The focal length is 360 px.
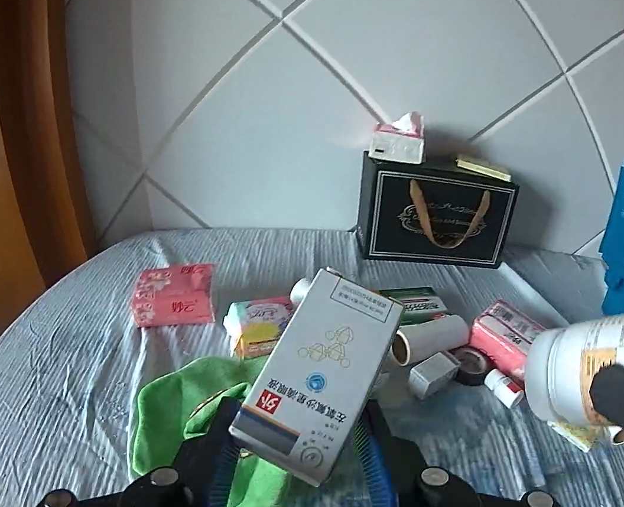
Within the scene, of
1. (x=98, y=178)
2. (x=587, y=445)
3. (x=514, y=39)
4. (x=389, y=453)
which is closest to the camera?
(x=389, y=453)

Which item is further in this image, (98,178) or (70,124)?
(98,178)

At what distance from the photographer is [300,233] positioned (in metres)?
0.736

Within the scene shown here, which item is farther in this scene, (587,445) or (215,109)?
(215,109)

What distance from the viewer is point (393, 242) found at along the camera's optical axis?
0.632 meters

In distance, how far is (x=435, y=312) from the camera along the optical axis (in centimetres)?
49.0

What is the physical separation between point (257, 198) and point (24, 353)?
0.520 m

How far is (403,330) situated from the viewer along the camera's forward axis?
41.7 cm

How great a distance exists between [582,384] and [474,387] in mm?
331

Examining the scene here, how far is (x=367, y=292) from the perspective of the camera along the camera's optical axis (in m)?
0.112

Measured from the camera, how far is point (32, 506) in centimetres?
21.2

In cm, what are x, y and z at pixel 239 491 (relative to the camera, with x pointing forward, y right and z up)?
(25.5, -6.1, -19.8)

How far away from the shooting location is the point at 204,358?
404mm

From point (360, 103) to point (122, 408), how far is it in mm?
624

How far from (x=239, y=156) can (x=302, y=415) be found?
0.662 metres

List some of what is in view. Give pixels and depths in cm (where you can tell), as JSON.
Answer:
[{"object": "green cloth", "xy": [167, 407], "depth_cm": 33.5}, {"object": "white box", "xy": [321, 371], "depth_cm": 9.7}, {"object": "white bottle", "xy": [616, 360]}, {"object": "bed", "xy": [61, 389], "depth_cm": 35.3}, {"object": "black gift bag", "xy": [439, 218], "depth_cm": 60.5}]

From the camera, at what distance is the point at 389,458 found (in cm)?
7.9

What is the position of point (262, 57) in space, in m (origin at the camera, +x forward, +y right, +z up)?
(0.602, -0.085, 0.367)
